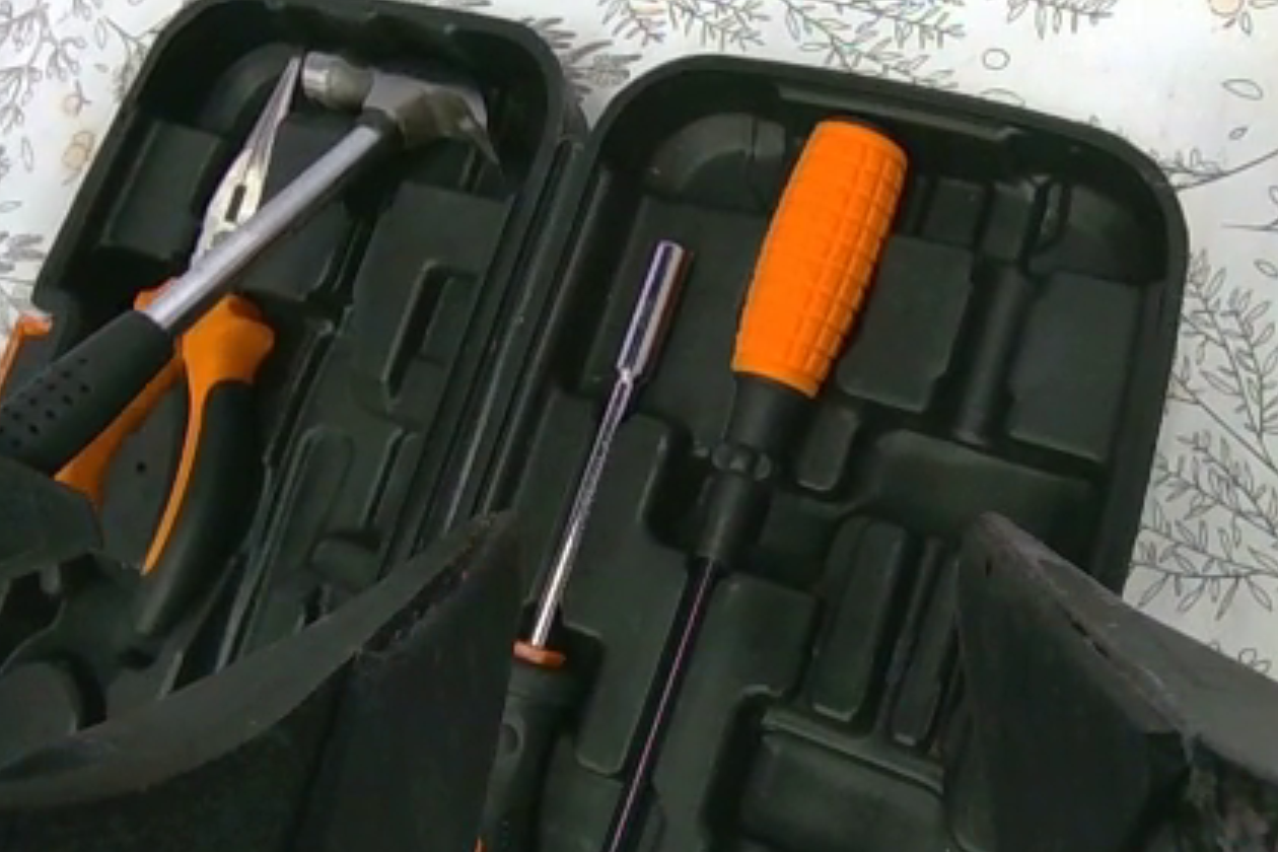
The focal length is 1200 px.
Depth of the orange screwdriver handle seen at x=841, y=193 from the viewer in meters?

About 0.270 m

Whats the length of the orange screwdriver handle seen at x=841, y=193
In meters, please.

About 0.061 m

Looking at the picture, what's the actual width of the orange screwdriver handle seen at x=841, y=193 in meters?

About 0.025 m

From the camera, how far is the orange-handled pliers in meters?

About 0.321 m

